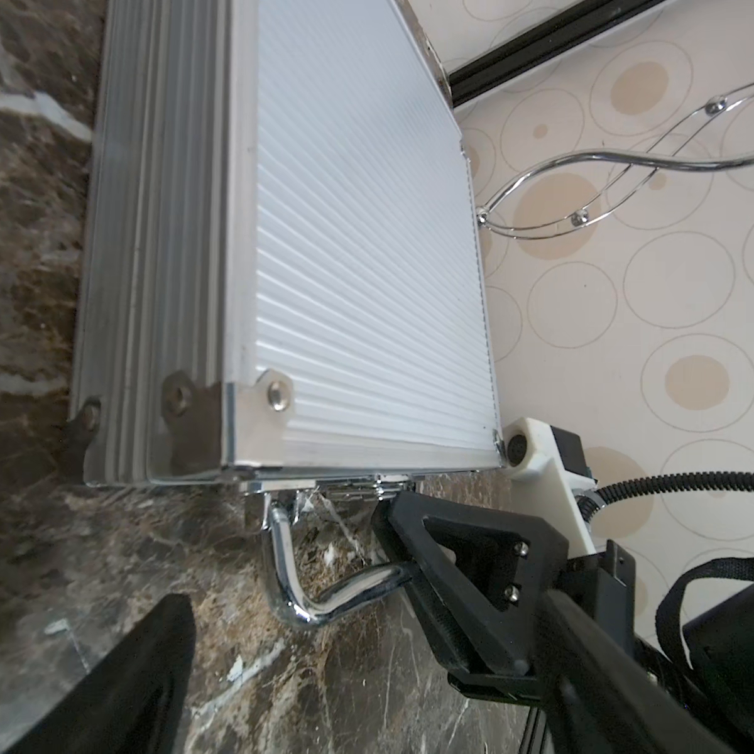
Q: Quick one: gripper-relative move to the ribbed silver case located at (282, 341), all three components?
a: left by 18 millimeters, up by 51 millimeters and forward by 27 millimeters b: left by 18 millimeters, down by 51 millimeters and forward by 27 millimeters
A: a
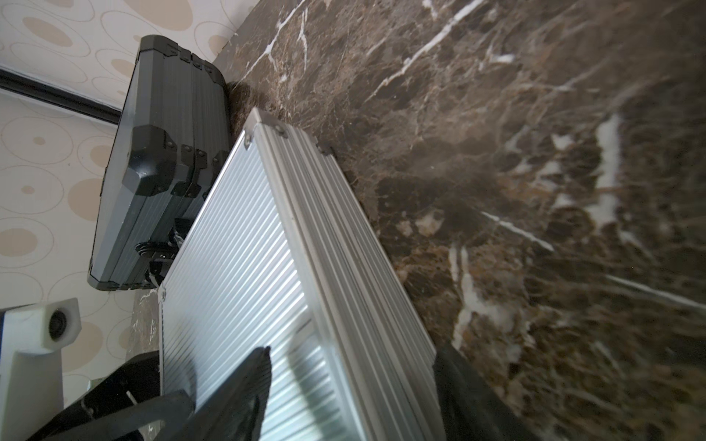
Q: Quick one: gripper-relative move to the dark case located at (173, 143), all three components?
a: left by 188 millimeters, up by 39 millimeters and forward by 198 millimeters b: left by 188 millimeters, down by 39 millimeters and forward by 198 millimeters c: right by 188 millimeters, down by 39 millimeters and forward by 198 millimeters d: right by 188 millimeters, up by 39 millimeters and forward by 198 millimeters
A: a
